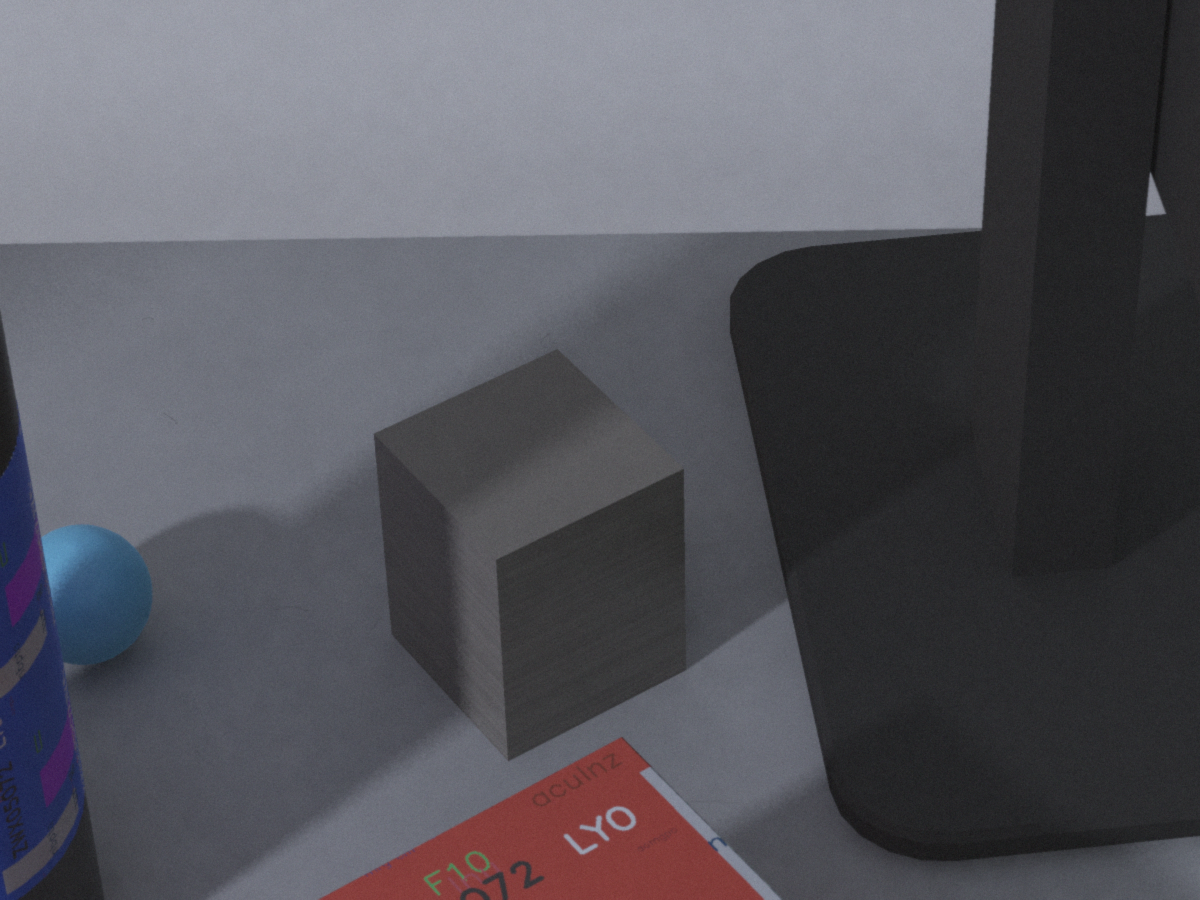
the block located at (533, 552) range from camera: 32.5 inches.
the ball located at (96, 592) camera depth: 34.2 inches.
the block located at (533, 552) ↔ the ball located at (96, 592) distance: 4.5 inches.
measured depth of the spot at (1002, 318): 34.3 inches.
depth to the spot at (838, 760): 33.4 inches.
viewer distance to the spot at (822, 753): 33.8 inches.
3D dist the spot at (279, 131) to the spot at (43, 180): 6.8 inches.
the spot at (769, 164) distance from lens: 100.8 inches.
